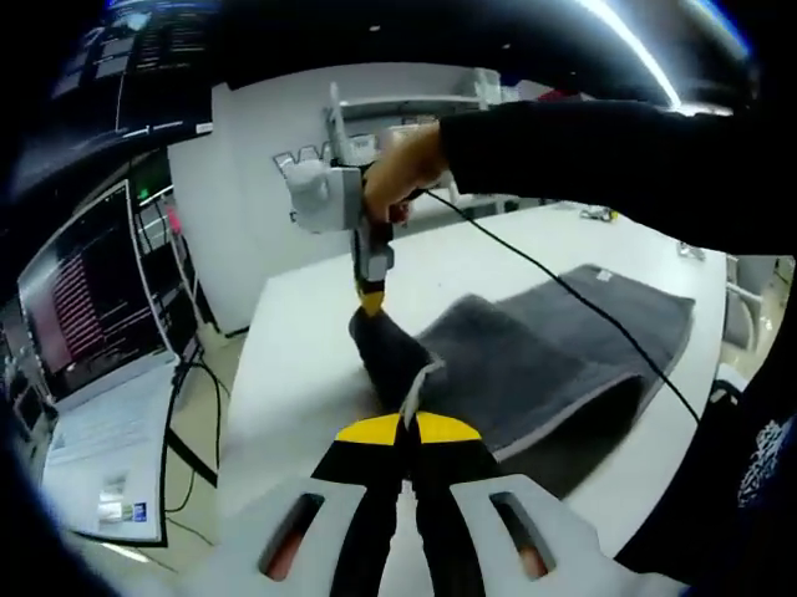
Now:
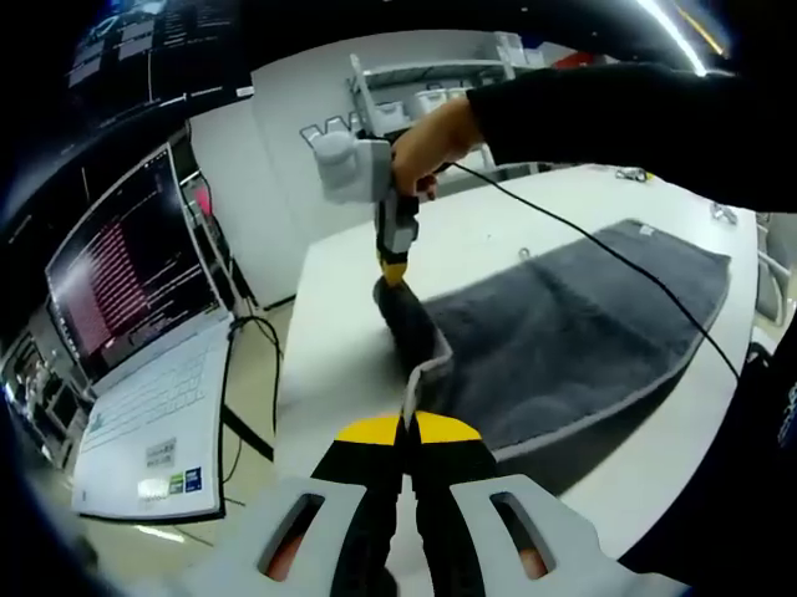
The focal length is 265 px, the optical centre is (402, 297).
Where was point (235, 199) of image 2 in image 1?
[204, 221]
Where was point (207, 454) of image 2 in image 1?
[151, 491]
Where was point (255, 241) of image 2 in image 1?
[220, 267]
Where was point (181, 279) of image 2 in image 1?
[132, 319]
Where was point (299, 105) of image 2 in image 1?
[275, 130]
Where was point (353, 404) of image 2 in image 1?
[288, 453]
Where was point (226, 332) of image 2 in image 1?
[170, 376]
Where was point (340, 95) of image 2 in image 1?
[316, 123]
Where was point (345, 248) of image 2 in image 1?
[304, 283]
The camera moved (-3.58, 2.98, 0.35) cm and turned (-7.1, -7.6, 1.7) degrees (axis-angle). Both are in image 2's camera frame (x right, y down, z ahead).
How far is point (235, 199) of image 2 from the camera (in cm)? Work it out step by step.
Match in image 1: (204, 221)
Lens distortion: too large to triangulate
Depth by eye ≈ 205.0 cm
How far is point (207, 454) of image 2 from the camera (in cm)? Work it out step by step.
Match in image 1: (151, 491)
Lens distortion: too large to triangulate
Depth by eye ≈ 11.3 cm
